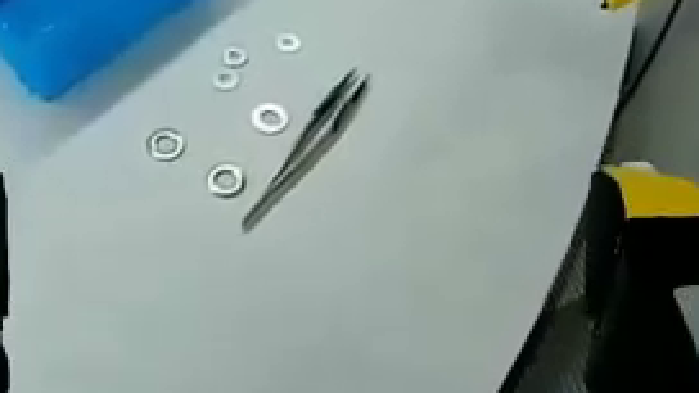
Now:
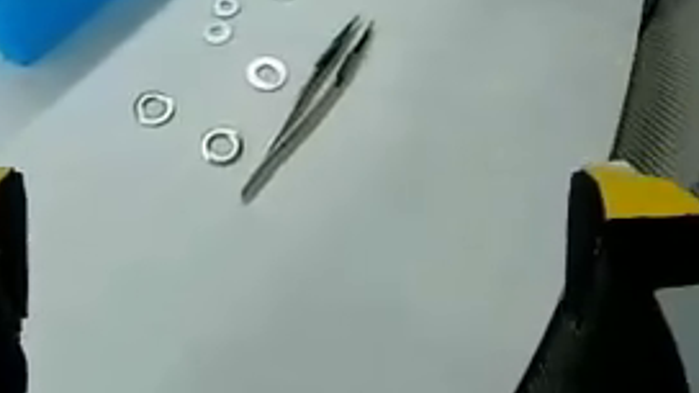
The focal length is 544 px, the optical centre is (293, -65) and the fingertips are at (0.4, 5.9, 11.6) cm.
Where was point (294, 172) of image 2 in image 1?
[292, 207]
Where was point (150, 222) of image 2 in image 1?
[158, 246]
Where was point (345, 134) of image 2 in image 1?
[342, 175]
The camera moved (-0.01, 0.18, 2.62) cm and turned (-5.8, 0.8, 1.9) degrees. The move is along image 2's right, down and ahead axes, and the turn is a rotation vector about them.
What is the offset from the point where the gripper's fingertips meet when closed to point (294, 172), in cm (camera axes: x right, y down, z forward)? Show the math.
Same point in image 1: (292, 207)
Lens distortion: too large to triangulate
Estimated depth ≈ 22.6 cm
Right of the camera ≈ 0.1 cm
Down from the camera ≈ 10.6 cm
From the fingertips = (right, down, depth) − fingertips = (0.1, 10.6, 22.6) − (0.4, 5.9, 11.6) = (-0.3, 4.7, 11.0) cm
Between the fingers? no
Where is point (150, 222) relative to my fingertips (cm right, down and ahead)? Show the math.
Same point in image 1: (158, 246)
Lens distortion: too large to triangulate
Estimated depth ≈ 20.0 cm
Right of the camera ≈ -6.0 cm
Down from the camera ≈ 12.0 cm
From the fingertips = (right, down, depth) − fingertips = (-6.0, 12.0, 20.0) − (0.4, 5.9, 11.6) = (-6.4, 6.1, 8.4) cm
Between the fingers? no
